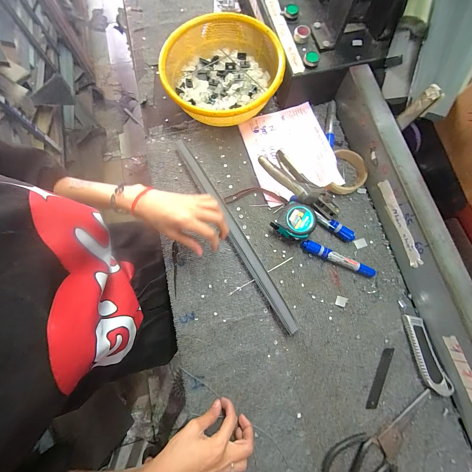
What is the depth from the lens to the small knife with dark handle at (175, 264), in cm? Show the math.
Opposite edges: (175, 241), (175, 297)
Real size across the view ≈ 10.2 cm
Apparent size = 297 - 241 = 56 px
Focal length ≈ 220 px
Distance = focal length × real size / apparent size = 220 × 10.2 / 56 = 40.1 cm
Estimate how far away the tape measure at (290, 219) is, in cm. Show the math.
Opposite edges: (309, 207), (282, 236)
Real size across the view ≈ 7.4 cm
Apparent size = √((309 - 282)² + (236 - 207)²) = 40 px
Distance = focal length × real size / apparent size = 220 × 7.4 / 40 = 40.7 cm
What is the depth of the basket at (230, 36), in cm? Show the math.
Opposite edges: (158, 69), (285, 69)
Real size across the view ≈ 26.3 cm
Apparent size = 285 - 158 = 127 px
Distance = focal length × real size / apparent size = 220 × 26.3 / 127 = 45.6 cm
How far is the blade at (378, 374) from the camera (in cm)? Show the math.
Opposite edges: (389, 348), (370, 409)
Real size across the view ≈ 10.6 cm
Apparent size = √((389 - 370)² + (409 - 348)²) = 64 px
Distance = focal length × real size / apparent size = 220 × 10.6 / 64 = 36.4 cm
